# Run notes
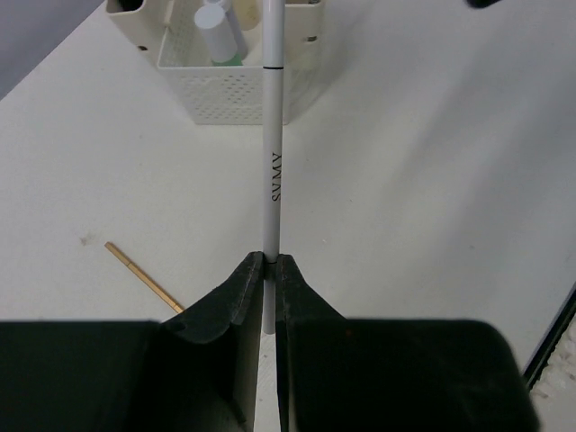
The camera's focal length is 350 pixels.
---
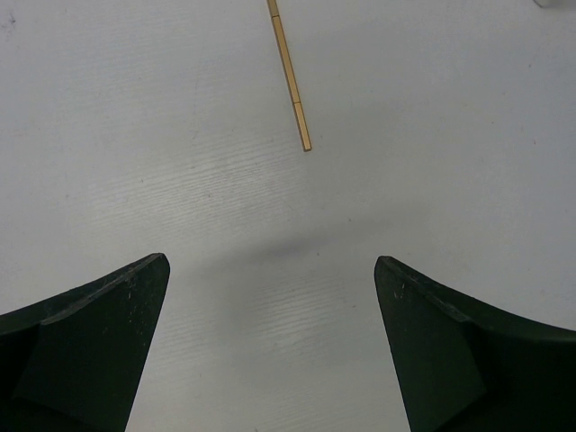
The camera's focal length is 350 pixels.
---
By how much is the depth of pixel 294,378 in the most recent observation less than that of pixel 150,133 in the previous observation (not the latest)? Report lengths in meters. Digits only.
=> 0.143
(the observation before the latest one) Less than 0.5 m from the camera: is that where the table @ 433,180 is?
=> yes
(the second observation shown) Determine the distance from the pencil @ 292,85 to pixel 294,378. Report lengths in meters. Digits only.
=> 0.243
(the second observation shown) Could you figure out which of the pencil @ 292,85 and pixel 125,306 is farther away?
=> pencil @ 292,85
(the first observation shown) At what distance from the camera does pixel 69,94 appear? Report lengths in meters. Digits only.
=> 0.471
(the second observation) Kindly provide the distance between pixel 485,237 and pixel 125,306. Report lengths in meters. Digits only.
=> 0.300
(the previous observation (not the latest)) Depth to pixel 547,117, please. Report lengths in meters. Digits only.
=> 0.381
